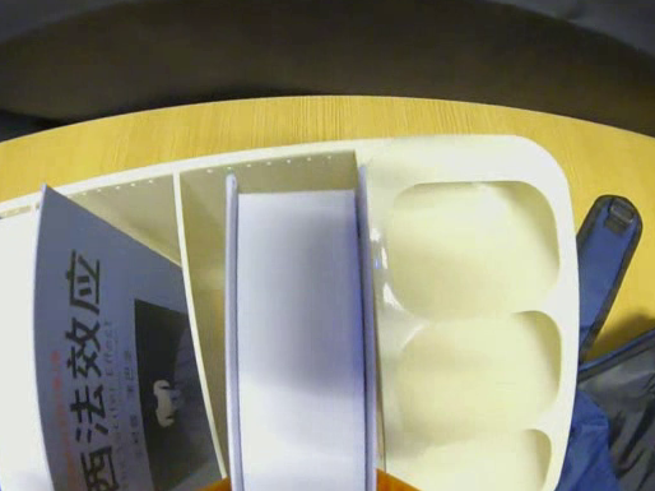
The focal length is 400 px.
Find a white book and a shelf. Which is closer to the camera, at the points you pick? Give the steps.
White book: at (302, 413), depth ≈ 9.9 cm
Shelf: at (515, 185), depth ≈ 13.7 cm
Depths: 9.9 < 13.7
Closer: white book
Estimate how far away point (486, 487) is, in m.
0.158
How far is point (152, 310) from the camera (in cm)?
17.5
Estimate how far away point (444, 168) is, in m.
0.134
